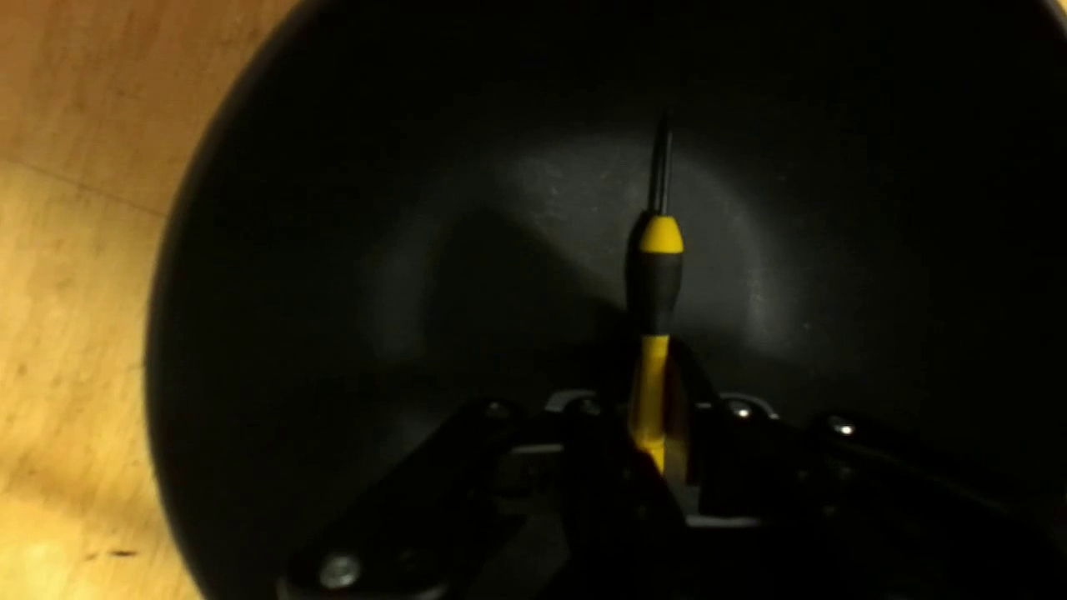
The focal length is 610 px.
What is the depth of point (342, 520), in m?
0.093
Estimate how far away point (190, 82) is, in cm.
14.3
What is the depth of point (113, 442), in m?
0.157
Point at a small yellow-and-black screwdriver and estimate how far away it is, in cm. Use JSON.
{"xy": [653, 269], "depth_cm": 15.5}
